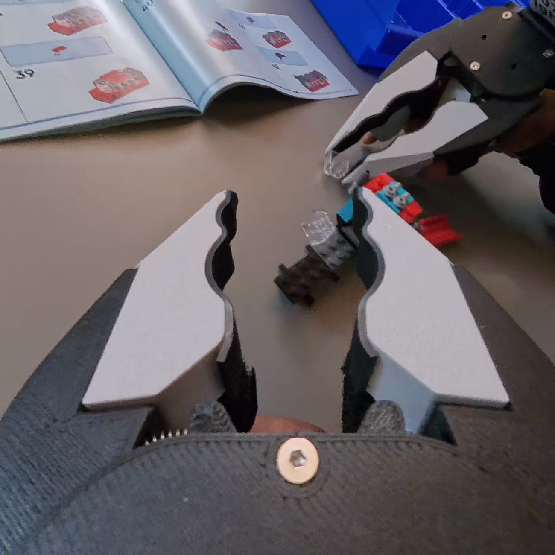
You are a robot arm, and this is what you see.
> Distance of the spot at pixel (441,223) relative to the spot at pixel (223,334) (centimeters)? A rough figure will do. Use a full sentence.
The spot at pixel (223,334) and the spot at pixel (441,223) are 24 cm apart.
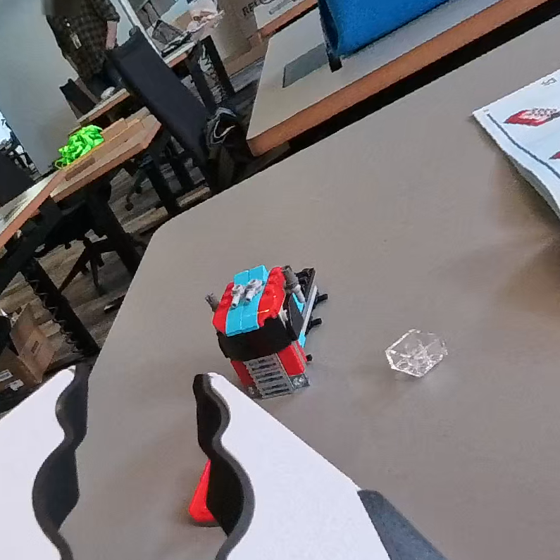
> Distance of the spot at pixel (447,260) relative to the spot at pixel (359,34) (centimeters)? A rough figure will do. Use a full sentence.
The spot at pixel (359,34) and the spot at pixel (447,260) are 96 cm apart.
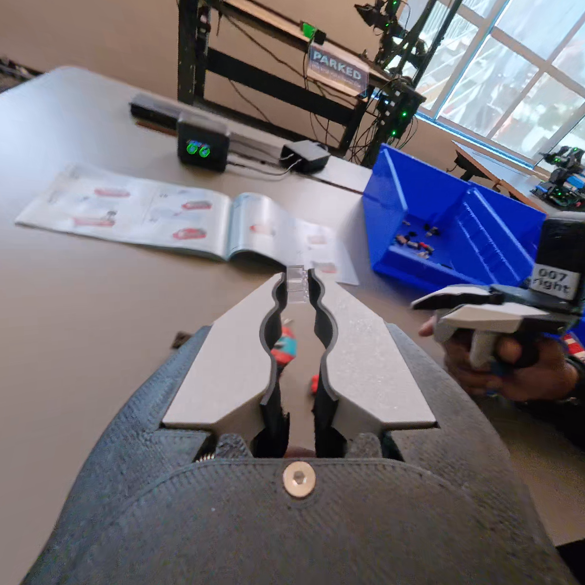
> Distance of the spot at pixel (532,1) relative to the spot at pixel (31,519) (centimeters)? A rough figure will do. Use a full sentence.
The spot at pixel (31,519) and the spot at pixel (532,1) are 370 cm apart.
